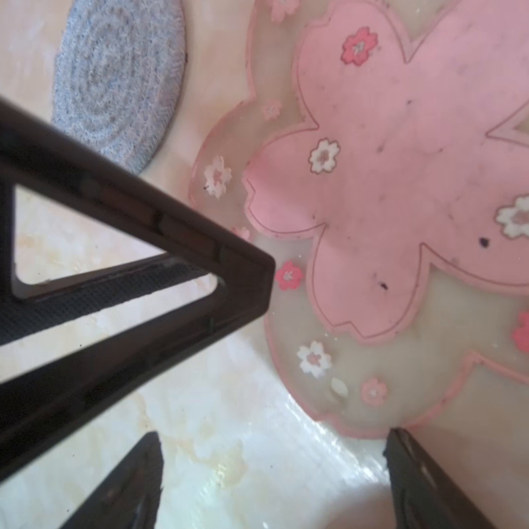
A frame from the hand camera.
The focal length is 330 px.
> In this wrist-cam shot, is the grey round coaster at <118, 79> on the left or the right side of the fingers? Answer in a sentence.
Relative to my fingers, the grey round coaster at <118, 79> is on my left.
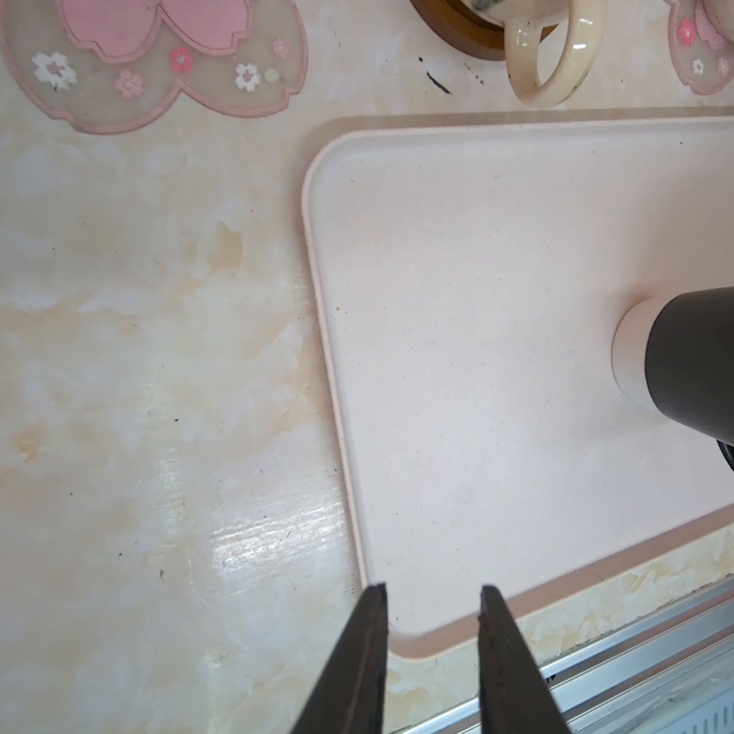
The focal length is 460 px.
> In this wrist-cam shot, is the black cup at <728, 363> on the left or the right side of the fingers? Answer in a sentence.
Relative to my fingers, the black cup at <728, 363> is on my right.
